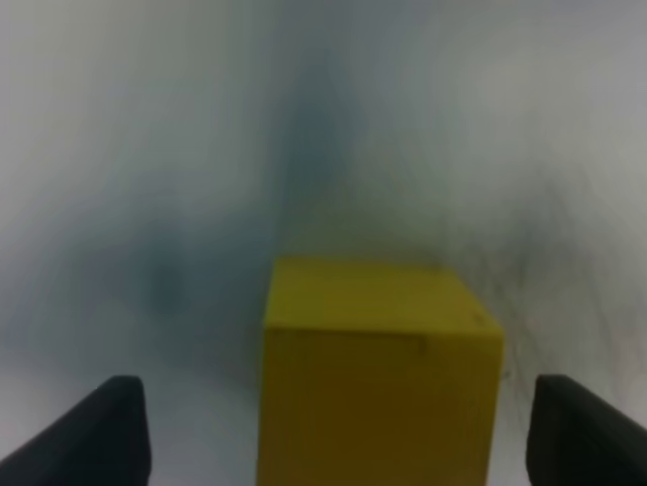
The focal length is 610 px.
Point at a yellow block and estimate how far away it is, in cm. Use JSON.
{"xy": [382, 354], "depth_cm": 11.3}
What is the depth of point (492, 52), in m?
0.15
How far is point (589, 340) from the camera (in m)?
0.17
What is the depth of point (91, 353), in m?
0.17
